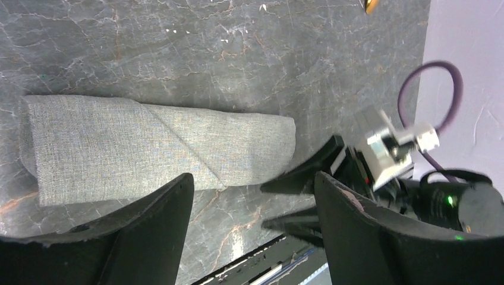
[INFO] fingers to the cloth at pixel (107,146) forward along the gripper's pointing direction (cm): 4.5
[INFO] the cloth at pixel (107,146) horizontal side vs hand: left
